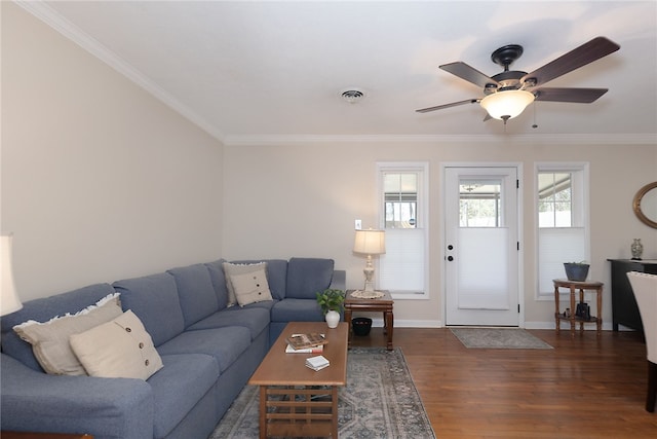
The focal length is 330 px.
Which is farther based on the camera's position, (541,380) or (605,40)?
(541,380)

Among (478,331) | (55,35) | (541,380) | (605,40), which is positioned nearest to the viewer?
(605,40)

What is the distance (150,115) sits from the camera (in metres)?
2.97

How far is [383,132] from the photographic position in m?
4.32

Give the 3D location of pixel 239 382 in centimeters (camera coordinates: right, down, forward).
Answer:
(-69, 127, 260)

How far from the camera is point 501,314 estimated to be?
175 inches

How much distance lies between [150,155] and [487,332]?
4279 millimetres

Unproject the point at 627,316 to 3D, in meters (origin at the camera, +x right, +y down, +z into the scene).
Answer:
(3.63, 1.17, 4.05)

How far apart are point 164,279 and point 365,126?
2.80 m

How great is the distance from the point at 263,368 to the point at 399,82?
245 cm

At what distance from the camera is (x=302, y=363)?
2.13 meters

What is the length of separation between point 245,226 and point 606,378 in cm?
416

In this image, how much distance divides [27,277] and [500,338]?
4.43 meters

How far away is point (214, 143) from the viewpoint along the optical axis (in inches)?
169

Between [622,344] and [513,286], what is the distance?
121cm

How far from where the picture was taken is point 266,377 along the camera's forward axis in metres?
1.92

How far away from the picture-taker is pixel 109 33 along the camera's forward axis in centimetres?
219

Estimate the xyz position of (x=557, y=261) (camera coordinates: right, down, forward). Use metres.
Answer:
(3.06, 0.56, 4.45)

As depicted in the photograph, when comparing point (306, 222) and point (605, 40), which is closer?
point (605, 40)

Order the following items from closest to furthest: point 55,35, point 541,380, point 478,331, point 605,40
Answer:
point 605,40, point 55,35, point 541,380, point 478,331

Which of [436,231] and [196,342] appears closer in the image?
[196,342]

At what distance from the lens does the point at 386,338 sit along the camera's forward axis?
3.97 meters

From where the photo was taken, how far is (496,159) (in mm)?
4473
